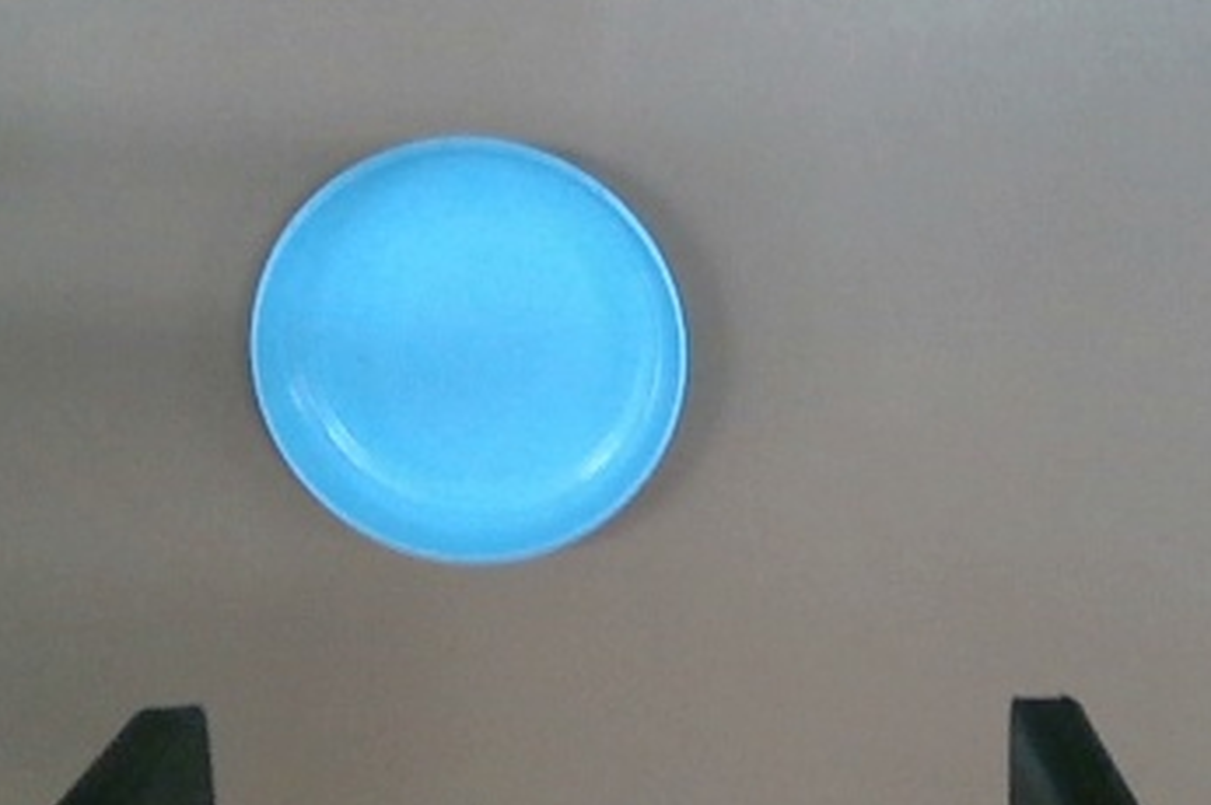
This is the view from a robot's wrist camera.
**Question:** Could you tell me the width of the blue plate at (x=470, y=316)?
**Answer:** approx. 7.7 inches

